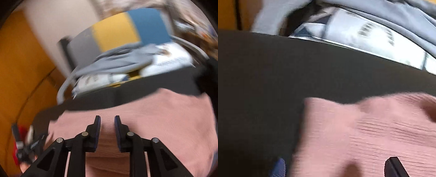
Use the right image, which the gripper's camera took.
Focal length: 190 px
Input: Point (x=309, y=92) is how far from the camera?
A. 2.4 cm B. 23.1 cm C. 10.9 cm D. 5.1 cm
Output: B
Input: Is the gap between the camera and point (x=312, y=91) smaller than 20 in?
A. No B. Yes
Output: B
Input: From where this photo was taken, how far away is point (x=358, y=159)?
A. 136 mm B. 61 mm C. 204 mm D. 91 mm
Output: A
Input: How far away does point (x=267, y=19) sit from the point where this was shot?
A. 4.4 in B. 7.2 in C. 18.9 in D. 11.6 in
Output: C
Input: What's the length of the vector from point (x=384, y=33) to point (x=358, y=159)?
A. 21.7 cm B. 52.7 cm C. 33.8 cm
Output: B
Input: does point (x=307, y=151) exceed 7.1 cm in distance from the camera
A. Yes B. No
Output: A
